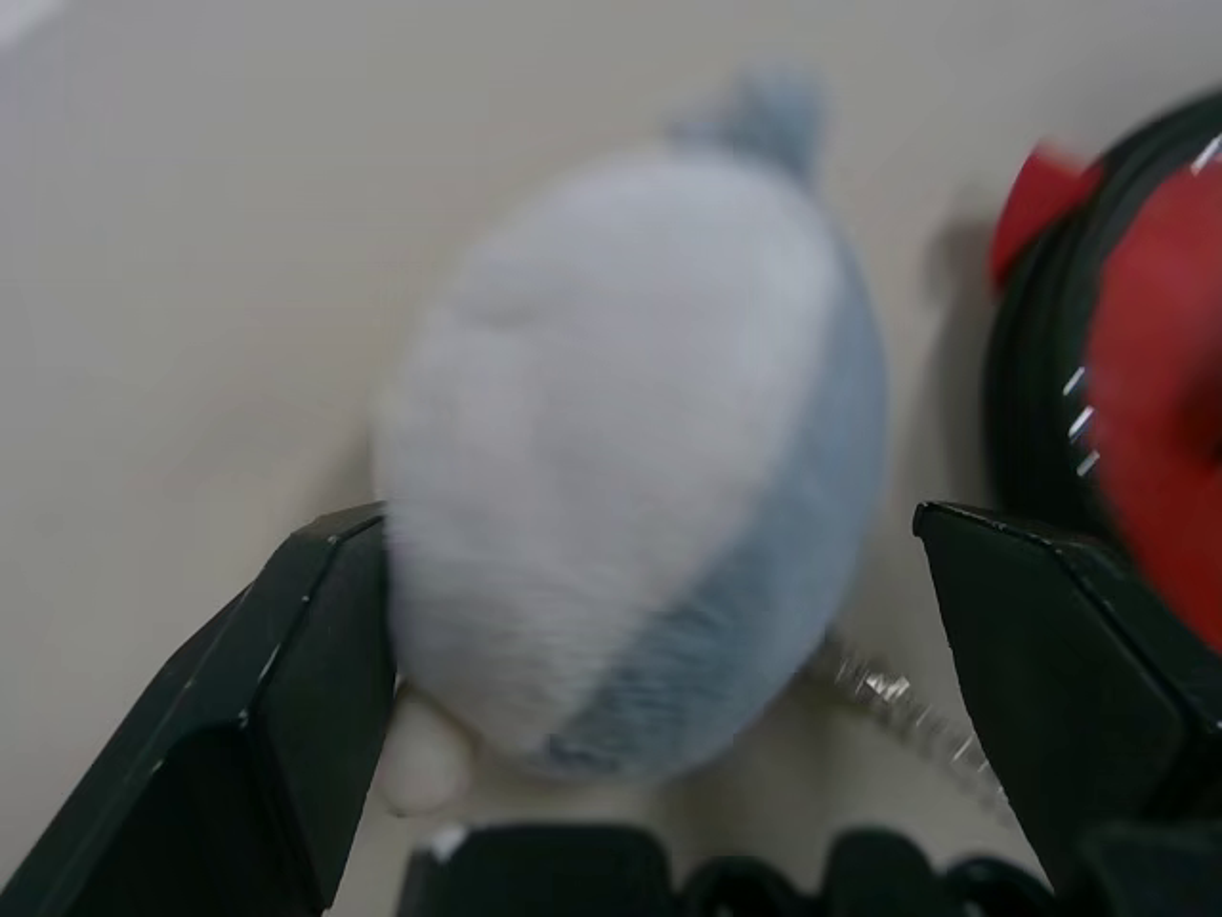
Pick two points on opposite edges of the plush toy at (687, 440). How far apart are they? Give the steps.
Real size ≈ 6.0 cm
Endpoints: (376, 447), (882, 437)
Apparent size = √((882 − 376)² + (447 − 437)²) = 506 px
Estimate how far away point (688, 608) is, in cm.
7.5
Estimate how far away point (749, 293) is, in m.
0.080
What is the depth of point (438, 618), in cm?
8.0
